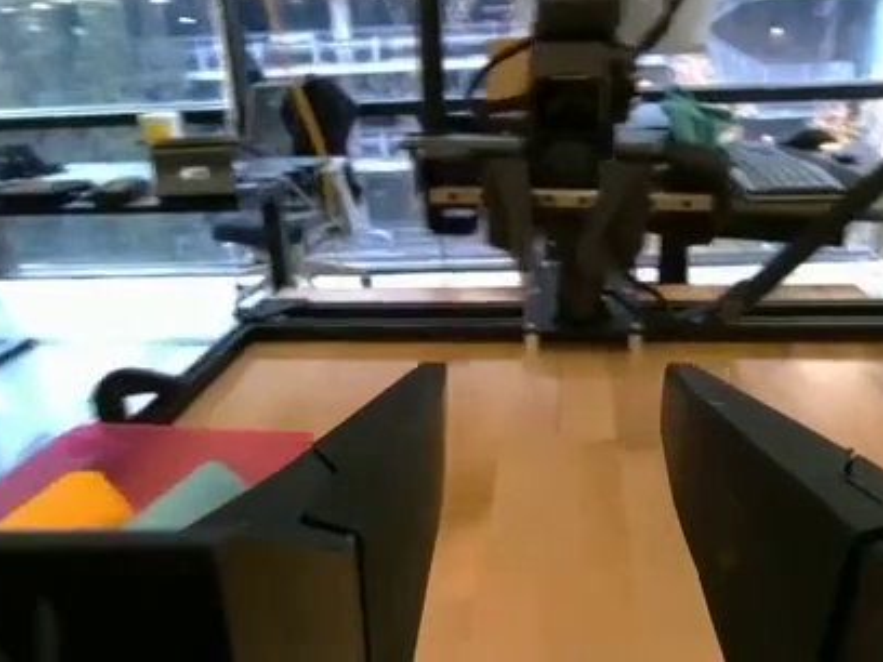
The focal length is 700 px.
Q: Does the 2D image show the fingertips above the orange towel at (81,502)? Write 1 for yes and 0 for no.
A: 1
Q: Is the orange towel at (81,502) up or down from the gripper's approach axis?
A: down
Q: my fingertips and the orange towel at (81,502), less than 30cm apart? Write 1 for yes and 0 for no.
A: 0
